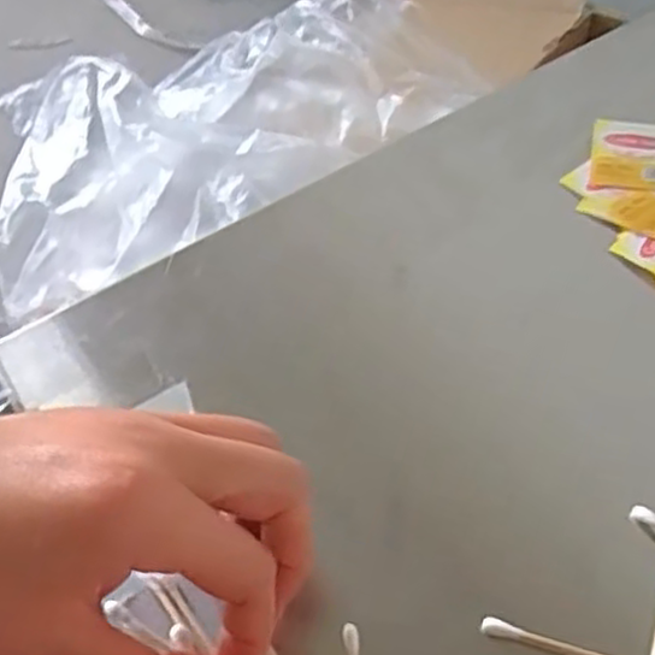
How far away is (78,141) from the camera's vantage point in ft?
2.522

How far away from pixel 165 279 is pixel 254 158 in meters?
0.340

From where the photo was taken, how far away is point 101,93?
754mm

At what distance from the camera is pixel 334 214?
0.359 metres

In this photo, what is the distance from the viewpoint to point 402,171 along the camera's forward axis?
36.7 centimetres

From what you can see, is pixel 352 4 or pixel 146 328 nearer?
pixel 146 328

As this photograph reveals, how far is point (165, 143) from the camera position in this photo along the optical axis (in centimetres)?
69.5

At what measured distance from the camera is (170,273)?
35.3 centimetres

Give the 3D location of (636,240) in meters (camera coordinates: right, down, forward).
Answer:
(0.124, -0.034, 0.343)

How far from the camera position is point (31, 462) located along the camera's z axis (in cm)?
21.5

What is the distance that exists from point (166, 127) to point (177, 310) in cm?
39.1

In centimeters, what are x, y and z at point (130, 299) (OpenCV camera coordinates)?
(-7.9, -1.0, 34.8)

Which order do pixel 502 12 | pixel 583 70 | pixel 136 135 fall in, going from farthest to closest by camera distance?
pixel 502 12, pixel 136 135, pixel 583 70

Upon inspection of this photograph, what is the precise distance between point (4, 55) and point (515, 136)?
934 mm

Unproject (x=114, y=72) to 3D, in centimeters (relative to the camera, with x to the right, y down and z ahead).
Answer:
(-17.9, -21.2, 75.3)

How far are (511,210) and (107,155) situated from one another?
1.607 feet

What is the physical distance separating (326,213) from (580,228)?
0.105 m

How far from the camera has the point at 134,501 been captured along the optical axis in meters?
0.204

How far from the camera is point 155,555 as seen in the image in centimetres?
21.0

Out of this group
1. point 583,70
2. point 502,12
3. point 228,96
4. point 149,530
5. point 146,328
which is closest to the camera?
point 149,530

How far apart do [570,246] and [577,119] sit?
6.5 cm

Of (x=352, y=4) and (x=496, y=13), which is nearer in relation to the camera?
(x=352, y=4)

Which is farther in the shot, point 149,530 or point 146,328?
point 146,328
